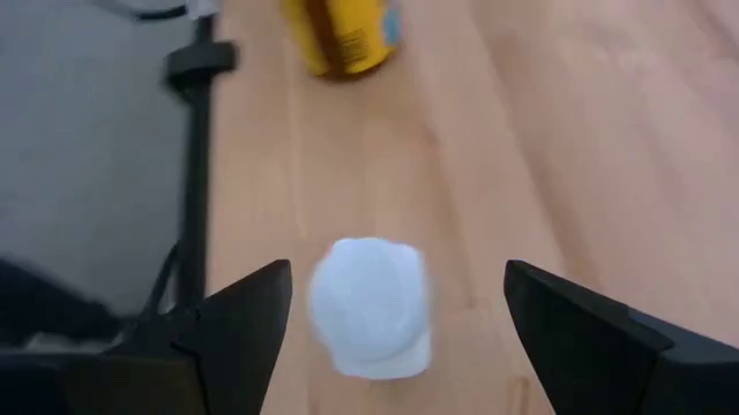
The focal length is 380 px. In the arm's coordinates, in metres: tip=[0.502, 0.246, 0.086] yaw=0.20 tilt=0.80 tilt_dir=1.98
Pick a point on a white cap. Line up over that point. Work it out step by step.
White cap: pixel (370, 306)
Going straight down, the gripper lands at: (406, 282)
Gap right in the picture ≈ -0.012 m
Gap up in the picture ≈ -0.007 m
Picture right, in the arm's axes = (cos(yaw), sin(yaw)) = (cos(0.20), sin(0.20)) = (0.980, 0.199)
Picture up, in the arm's axes = (-sin(yaw), cos(yaw)) = (-0.199, 0.980)
Move = gap right · picture right + gap up · picture up = -0.012 · (0.980, 0.199) + (-0.007) · (-0.199, 0.980) = (-0.010, -0.009) m
Target = tip + move = (0.502, 0.246) + (-0.010, -0.009) = (0.492, 0.237) m
Length of the move = √((-0.010)² + (-0.009)²) = 0.013 m
Lined up already (within 0.02 m)? 0.013 < 0.02, so yes
